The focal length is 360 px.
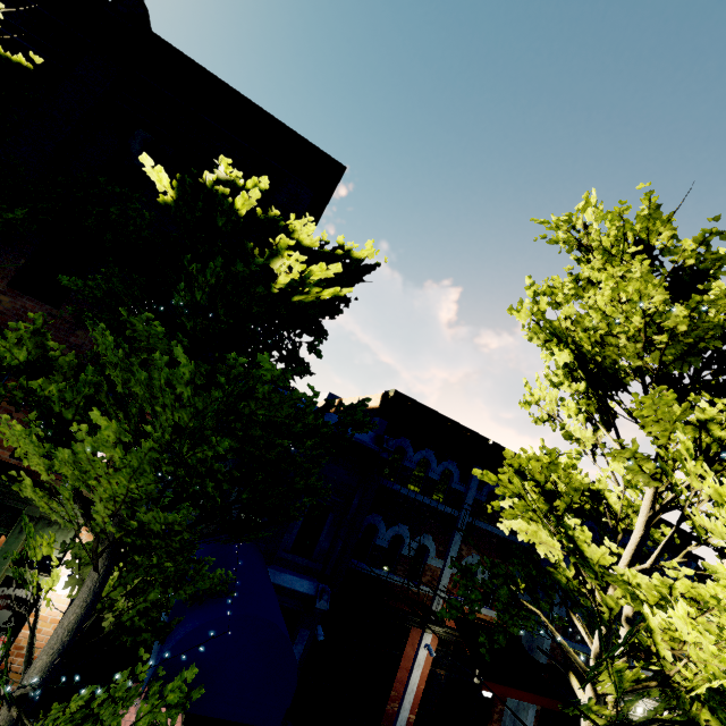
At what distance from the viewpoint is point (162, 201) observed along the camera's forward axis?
453 centimetres

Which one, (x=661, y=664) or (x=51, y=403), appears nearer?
(x=51, y=403)

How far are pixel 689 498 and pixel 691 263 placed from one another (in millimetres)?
5410

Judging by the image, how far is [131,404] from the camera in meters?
4.62

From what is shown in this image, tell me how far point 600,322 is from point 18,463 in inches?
530

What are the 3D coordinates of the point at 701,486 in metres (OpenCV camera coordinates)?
(5.40, 1.96, 5.79)

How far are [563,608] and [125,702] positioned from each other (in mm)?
13860

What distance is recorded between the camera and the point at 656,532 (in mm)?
9102

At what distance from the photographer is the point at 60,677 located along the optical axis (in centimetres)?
726

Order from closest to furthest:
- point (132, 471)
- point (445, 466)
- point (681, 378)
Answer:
point (132, 471) → point (681, 378) → point (445, 466)

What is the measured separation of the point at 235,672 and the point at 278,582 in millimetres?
3848

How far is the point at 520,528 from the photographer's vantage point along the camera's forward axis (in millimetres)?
9195

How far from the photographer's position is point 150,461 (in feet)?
12.6

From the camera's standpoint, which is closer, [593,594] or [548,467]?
[593,594]

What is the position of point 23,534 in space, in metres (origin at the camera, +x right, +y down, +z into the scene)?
(-6.68, 3.38, 7.13)

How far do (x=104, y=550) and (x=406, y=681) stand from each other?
10.6 meters

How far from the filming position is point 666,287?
8766 mm

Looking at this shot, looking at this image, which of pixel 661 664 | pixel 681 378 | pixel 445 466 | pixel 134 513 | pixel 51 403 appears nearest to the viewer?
pixel 51 403

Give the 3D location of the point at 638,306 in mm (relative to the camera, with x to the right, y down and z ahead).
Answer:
(6495, -1326, 8570)

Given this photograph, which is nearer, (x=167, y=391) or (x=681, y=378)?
(x=167, y=391)

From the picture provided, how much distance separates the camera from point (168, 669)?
4707mm

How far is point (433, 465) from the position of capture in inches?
479

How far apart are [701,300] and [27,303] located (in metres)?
14.2
